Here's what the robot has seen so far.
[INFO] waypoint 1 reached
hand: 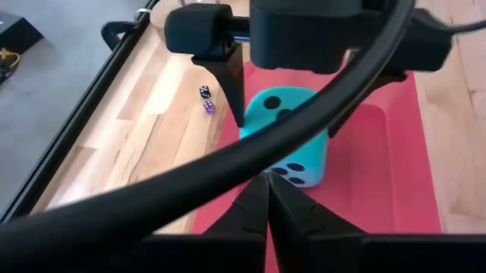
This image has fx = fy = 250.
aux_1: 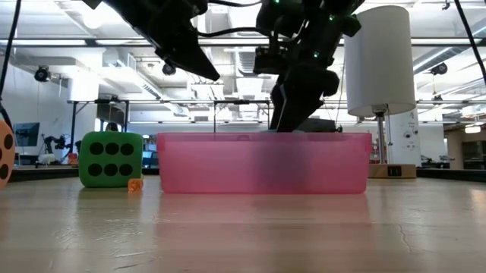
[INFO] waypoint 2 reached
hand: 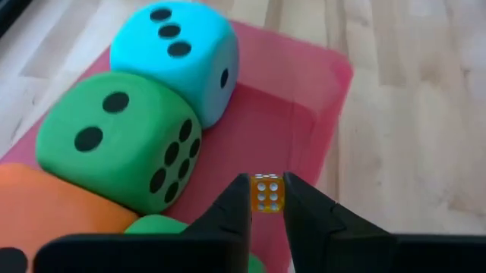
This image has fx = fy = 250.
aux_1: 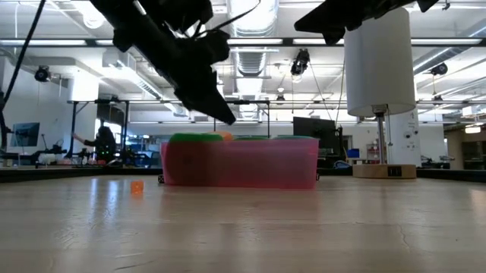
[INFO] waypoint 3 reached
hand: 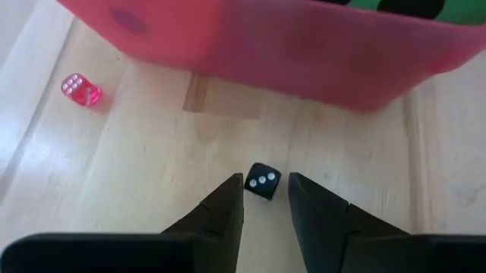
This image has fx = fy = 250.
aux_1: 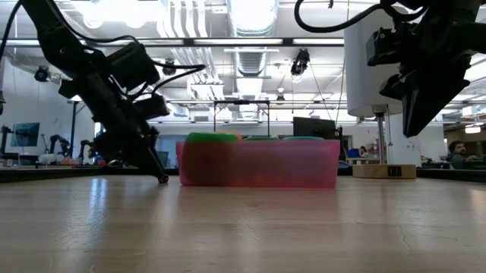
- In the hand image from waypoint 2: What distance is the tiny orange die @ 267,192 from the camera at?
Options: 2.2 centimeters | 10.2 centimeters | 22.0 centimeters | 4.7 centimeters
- 10.2 centimeters
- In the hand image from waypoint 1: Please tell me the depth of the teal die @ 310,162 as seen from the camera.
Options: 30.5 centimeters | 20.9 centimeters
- 20.9 centimeters
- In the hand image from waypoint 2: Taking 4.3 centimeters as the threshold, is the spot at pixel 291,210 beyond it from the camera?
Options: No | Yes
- Yes
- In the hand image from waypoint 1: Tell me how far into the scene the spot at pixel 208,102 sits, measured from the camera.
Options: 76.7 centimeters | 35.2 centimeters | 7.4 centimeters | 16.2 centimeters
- 35.2 centimeters
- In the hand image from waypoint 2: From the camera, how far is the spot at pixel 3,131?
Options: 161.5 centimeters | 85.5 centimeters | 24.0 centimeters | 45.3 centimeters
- 24.0 centimeters
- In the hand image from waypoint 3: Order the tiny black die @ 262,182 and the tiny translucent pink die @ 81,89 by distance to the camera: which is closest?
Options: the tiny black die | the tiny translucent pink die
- the tiny black die
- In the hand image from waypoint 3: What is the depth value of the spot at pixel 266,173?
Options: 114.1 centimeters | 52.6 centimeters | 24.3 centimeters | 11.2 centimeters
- 11.2 centimeters
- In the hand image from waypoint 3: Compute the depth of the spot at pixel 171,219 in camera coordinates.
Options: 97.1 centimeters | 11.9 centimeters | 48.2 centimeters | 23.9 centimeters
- 11.9 centimeters
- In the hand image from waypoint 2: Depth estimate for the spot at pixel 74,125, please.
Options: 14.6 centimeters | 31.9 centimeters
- 14.6 centimeters
